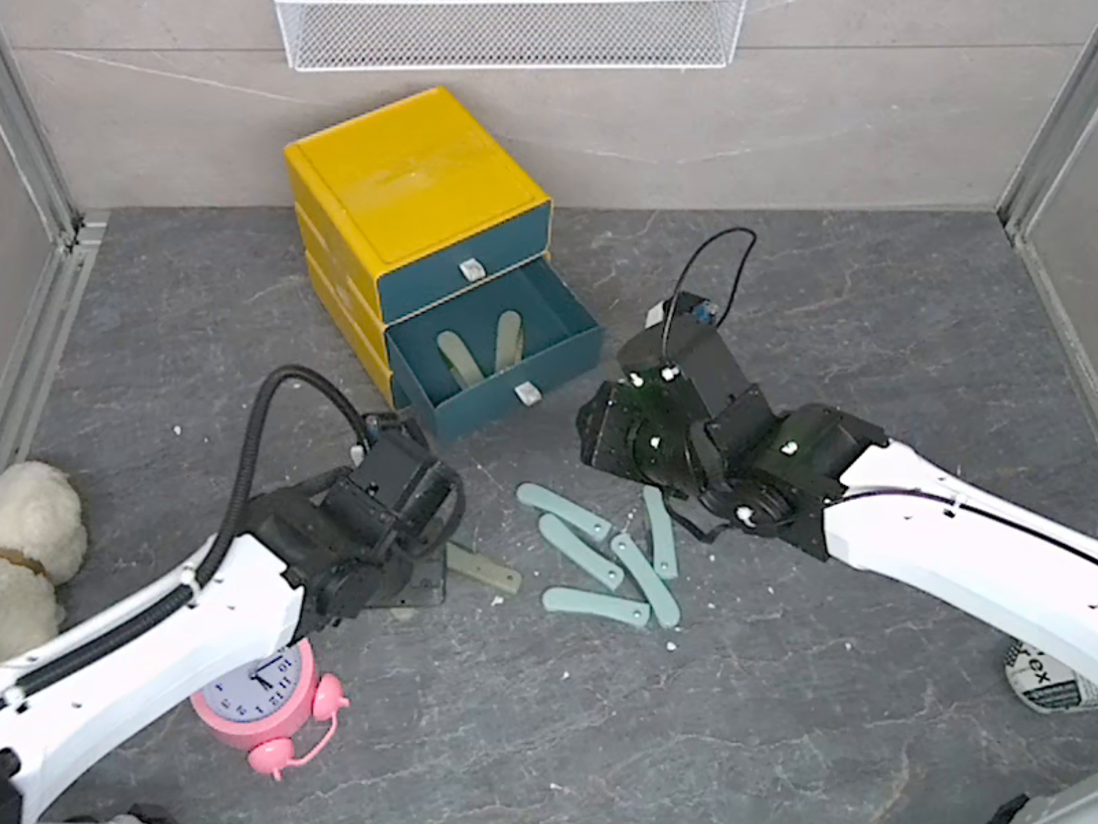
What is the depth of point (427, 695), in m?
0.868
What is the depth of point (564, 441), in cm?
103.4
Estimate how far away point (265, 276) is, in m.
1.177
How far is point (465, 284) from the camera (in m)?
0.946
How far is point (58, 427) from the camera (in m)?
1.047
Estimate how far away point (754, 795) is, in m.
0.816
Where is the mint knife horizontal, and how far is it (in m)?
(588, 603), 0.914 m
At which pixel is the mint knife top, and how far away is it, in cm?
(562, 510), 97.6 cm
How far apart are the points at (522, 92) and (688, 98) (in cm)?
18.8
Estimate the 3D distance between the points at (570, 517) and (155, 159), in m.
0.660
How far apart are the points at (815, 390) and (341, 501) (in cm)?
61.4
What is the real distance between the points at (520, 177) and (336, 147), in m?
0.185
